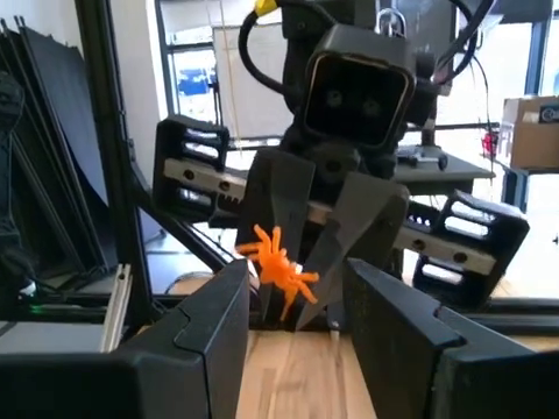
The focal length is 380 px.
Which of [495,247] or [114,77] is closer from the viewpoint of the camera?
[495,247]

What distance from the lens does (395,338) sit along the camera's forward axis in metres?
0.074

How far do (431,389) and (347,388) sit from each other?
440mm

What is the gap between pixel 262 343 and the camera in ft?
1.798

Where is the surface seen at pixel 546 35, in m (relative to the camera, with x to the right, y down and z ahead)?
(2.189, -1.430, 3.150)

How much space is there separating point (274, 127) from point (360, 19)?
3.022 meters

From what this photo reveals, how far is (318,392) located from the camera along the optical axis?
1.481 ft

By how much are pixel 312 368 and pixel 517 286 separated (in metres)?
0.396

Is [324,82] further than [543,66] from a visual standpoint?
No

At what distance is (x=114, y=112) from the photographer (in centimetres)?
50.2

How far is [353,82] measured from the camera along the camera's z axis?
180 millimetres

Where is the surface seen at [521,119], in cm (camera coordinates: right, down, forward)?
(123.5, -46.3, 196.3)

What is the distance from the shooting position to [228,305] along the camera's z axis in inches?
2.92

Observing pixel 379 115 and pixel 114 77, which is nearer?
pixel 379 115

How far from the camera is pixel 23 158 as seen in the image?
2.411m

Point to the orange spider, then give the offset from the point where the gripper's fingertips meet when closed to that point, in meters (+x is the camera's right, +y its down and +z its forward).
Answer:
[276,270], offset (-0.008, 0.001, 0.015)

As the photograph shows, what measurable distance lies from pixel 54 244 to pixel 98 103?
8.522 ft

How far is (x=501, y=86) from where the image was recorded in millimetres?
3300
